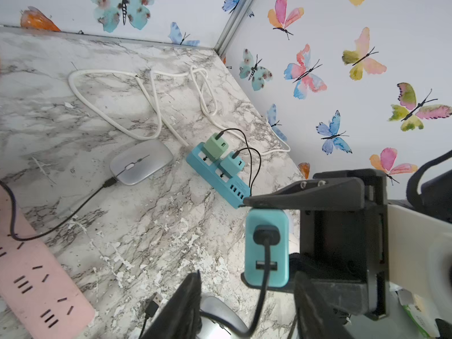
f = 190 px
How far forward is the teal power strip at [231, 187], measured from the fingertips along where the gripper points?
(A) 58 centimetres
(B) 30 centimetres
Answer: (B)
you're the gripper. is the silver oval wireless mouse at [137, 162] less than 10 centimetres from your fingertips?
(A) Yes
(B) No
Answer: (B)
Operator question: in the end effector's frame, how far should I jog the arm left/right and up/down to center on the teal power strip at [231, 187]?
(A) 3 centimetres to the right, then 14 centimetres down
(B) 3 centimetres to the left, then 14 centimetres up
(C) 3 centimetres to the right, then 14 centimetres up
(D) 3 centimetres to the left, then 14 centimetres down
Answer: (D)
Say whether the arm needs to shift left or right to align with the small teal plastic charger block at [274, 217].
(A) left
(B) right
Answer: (B)
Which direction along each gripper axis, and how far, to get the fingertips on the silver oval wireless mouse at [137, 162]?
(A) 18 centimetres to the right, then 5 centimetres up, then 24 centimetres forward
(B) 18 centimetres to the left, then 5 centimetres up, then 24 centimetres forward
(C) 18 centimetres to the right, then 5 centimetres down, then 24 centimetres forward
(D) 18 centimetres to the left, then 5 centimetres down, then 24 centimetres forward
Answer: (D)
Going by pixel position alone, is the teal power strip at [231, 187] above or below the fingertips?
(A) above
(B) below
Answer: (A)
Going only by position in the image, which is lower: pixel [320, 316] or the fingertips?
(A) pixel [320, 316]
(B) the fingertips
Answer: (A)
